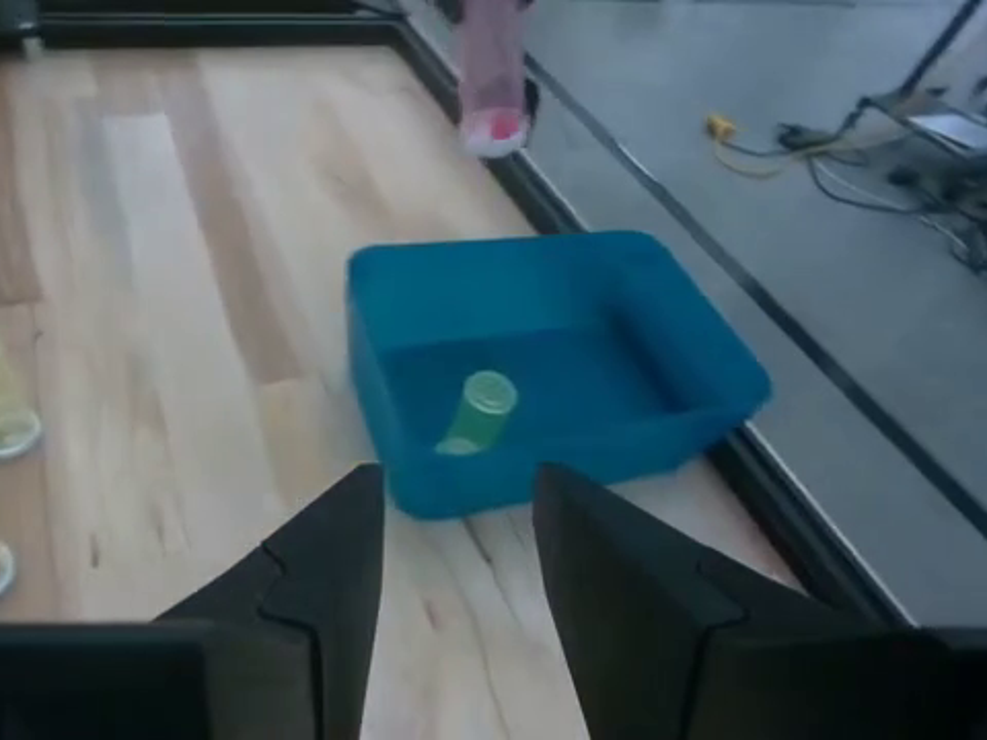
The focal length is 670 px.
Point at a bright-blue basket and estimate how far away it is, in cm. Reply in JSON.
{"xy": [574, 311], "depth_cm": 40.6}
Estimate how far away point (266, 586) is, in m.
0.065
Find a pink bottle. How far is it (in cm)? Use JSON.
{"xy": [492, 124], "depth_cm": 26.4}
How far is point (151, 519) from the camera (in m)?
0.290
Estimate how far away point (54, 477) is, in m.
0.295
